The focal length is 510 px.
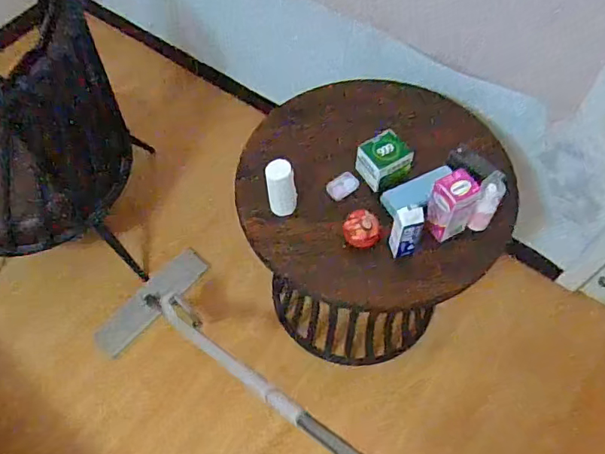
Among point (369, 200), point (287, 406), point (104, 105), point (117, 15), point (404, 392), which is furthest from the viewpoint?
point (117, 15)

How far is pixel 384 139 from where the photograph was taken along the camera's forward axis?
41.71 inches

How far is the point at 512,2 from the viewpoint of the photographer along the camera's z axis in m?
1.215

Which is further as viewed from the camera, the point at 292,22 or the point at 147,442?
the point at 292,22

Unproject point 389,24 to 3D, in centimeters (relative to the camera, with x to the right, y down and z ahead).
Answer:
(24.9, -58.5, 148.4)

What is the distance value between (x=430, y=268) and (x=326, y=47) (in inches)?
33.36

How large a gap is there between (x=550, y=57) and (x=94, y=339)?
1477 millimetres

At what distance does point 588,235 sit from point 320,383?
89.0cm

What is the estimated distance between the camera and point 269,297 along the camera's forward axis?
5.317 ft

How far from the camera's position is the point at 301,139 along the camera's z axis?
3.795ft

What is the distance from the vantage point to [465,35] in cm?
134.8

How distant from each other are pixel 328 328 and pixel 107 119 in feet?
2.794

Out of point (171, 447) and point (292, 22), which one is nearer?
point (171, 447)

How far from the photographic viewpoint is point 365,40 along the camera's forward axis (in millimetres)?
1554

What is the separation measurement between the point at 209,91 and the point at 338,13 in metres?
0.645

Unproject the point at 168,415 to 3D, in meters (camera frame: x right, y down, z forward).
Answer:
(-0.391, 0.552, 1.460)

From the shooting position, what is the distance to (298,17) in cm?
167.3

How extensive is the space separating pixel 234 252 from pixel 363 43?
2.493 ft

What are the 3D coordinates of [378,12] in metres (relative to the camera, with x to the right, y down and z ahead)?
(0.218, -0.624, 1.493)

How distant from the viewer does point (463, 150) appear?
1142mm

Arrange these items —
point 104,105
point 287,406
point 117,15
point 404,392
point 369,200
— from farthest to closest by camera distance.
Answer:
point 117,15 → point 404,392 → point 104,105 → point 369,200 → point 287,406

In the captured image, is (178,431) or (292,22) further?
(292,22)

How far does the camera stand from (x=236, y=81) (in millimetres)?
1943
